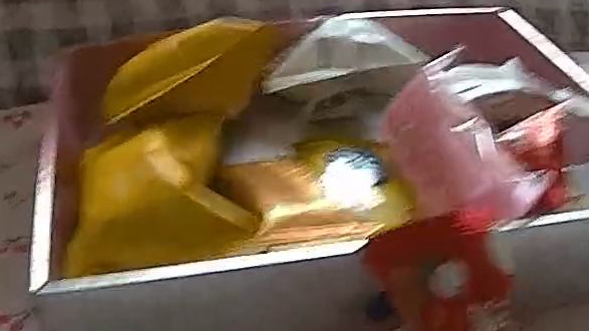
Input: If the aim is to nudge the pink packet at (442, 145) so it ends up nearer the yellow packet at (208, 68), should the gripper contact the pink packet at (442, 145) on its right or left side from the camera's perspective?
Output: Right
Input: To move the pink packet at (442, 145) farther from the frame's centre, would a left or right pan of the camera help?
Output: Left
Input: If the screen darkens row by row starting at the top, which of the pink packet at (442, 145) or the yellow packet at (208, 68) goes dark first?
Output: The yellow packet
